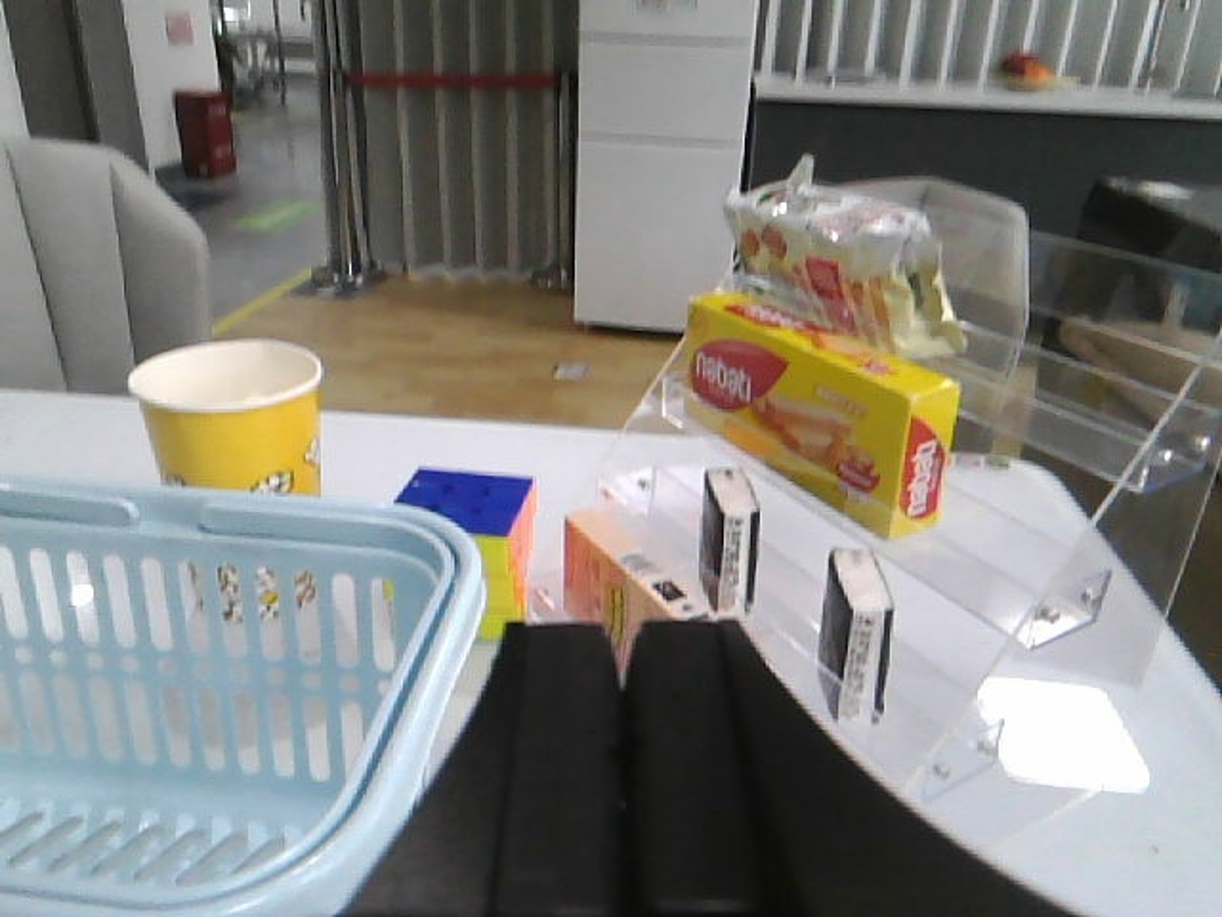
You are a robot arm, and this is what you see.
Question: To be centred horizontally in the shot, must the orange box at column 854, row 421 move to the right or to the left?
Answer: left

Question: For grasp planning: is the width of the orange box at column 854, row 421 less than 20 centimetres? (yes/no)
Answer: yes

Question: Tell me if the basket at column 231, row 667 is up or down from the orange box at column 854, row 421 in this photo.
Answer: down

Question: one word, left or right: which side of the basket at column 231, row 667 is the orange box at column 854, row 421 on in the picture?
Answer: right

